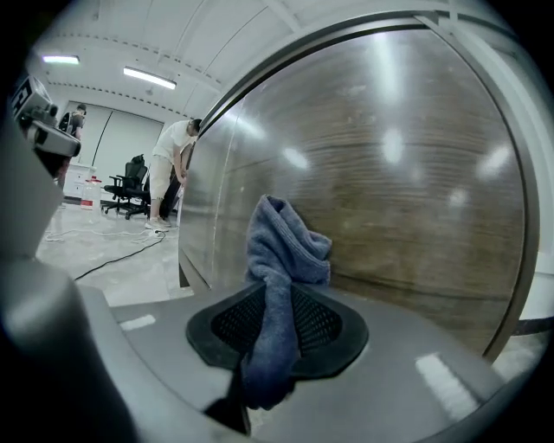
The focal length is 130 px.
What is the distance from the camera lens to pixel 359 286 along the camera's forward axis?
0.07 m

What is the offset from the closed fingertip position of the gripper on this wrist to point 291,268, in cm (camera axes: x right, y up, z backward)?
(1.5, 1.2, 0.2)

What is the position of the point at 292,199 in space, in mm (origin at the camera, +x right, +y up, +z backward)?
(10, 18, -117)

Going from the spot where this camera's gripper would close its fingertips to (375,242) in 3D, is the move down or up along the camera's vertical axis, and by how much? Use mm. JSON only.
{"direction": "up", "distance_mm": 38}

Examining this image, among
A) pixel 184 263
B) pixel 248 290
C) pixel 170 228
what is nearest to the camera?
pixel 248 290

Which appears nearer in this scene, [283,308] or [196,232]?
[283,308]

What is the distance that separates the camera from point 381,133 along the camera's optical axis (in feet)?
0.23

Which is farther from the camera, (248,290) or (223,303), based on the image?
(248,290)

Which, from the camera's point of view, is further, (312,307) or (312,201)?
(312,201)

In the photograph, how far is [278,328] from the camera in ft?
0.30

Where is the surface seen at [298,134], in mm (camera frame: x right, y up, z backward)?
(17, 88, -121)

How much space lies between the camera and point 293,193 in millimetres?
117

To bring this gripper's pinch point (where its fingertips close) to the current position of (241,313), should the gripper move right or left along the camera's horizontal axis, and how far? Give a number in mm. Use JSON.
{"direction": "left", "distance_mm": 19}

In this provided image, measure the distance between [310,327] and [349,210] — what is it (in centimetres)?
8.6

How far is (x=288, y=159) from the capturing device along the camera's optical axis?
0.413 feet

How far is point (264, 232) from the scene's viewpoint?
0.369 ft

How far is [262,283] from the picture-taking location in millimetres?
99

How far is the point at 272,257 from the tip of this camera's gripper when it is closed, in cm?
2.0

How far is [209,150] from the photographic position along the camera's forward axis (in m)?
0.30

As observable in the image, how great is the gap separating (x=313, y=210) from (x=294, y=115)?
116 millimetres

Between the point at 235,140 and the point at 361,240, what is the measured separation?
0.811ft

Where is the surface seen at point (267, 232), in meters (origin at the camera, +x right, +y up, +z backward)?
(-0.012, -0.011, -0.112)

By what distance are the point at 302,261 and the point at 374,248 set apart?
0.05 m

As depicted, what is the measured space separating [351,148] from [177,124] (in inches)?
79.26

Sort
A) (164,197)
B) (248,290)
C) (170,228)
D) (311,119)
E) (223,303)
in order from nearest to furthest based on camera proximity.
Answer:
(223,303), (248,290), (311,119), (170,228), (164,197)

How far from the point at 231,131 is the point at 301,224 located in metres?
0.26

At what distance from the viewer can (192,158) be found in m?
0.44
